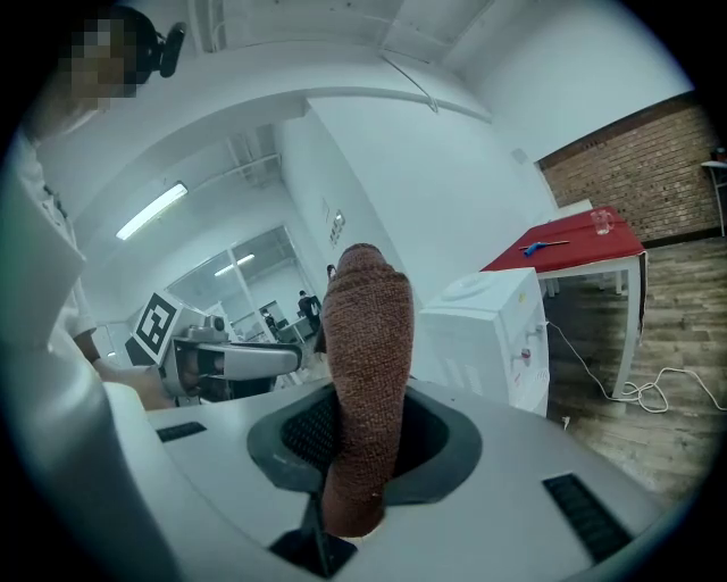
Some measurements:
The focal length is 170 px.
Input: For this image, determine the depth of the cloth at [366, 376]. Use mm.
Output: The depth is 66 millimeters.
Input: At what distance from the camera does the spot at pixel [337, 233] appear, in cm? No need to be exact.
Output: The spot at pixel [337, 233] sits about 129 centimeters away.
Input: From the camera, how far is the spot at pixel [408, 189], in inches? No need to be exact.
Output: 31 inches or so.
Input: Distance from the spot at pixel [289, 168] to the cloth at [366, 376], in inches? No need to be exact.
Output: I get 96 inches.
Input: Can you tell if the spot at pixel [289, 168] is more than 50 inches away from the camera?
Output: yep
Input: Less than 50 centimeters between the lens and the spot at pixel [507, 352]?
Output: yep
